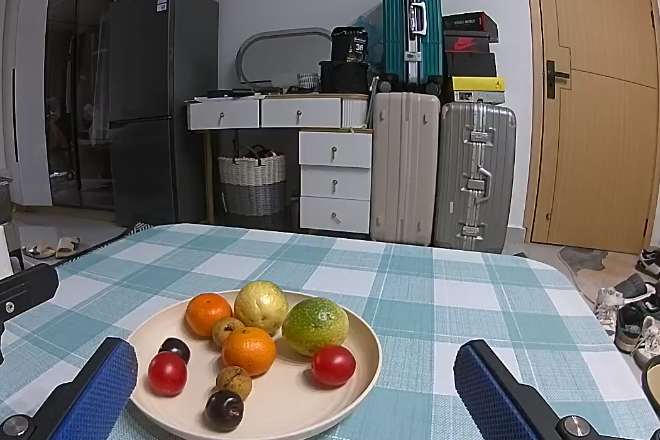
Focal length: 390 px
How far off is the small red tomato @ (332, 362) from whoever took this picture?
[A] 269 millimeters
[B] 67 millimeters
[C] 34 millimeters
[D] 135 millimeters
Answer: A
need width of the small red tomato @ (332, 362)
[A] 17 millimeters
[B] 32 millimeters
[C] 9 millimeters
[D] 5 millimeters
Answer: B
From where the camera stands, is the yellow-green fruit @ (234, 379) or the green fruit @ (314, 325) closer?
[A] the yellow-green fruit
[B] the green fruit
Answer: A
